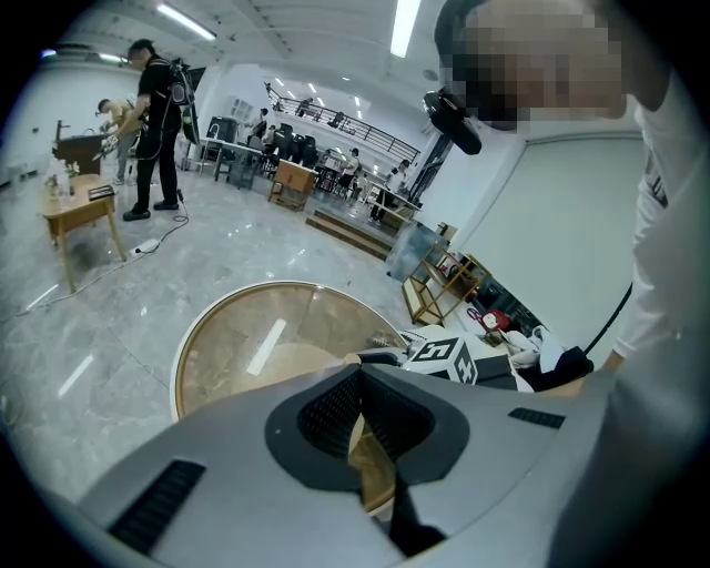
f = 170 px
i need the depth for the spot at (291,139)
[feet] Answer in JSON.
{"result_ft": 8.9}
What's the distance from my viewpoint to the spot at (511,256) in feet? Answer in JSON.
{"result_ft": 4.1}
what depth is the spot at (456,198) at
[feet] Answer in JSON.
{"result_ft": 7.3}
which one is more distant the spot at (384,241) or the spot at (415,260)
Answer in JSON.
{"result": "spot at (384,241)"}
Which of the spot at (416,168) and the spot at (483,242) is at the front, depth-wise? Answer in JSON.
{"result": "spot at (483,242)"}
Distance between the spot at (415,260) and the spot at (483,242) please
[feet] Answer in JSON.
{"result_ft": 2.8}
